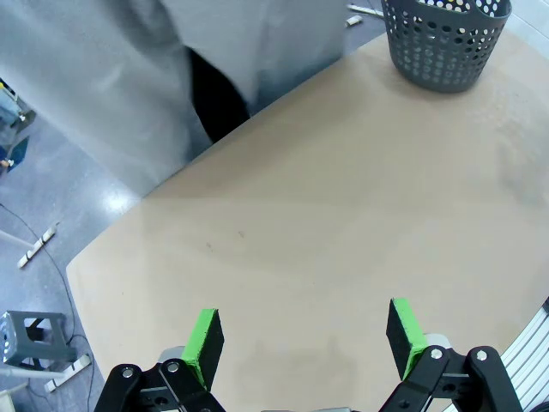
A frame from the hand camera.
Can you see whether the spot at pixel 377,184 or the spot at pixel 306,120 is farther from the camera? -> the spot at pixel 306,120
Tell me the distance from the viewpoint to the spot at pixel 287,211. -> about 485 mm
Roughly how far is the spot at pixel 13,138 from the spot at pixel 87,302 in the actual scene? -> about 3225 mm
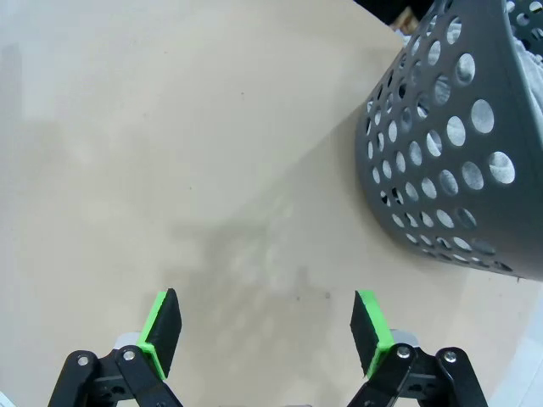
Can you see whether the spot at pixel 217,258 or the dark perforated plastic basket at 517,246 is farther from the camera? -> the spot at pixel 217,258
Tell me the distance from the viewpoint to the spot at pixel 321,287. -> about 249 mm
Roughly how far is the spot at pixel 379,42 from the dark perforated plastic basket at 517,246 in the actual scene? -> about 282 mm
